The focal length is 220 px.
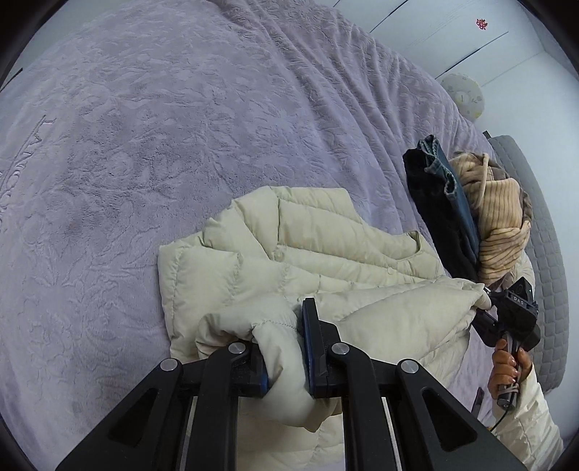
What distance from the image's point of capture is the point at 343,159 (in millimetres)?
312

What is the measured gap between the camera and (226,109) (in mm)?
238

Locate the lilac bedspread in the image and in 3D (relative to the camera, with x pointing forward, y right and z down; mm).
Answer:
(144, 144), at (168, -144, -101)

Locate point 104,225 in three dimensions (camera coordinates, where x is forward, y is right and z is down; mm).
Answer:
(135, -154, -18)

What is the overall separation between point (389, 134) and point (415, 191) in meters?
0.162

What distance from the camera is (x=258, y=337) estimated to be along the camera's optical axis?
85 mm

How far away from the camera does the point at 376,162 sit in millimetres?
350

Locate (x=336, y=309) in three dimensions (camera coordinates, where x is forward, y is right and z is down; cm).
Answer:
(15.4, 3.2, 4.5)

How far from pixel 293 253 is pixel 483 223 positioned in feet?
2.090

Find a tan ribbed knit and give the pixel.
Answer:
(499,217)

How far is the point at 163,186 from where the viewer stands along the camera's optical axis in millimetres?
171

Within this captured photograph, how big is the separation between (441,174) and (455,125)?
51.2cm

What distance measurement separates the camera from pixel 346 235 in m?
0.221

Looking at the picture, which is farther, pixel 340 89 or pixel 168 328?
pixel 340 89

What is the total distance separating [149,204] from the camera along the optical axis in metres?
0.161

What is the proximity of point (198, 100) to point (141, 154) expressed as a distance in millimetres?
111

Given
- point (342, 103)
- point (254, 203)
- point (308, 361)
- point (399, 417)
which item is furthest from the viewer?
point (342, 103)

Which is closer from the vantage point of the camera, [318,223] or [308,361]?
[308,361]

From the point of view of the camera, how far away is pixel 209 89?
9.17 inches
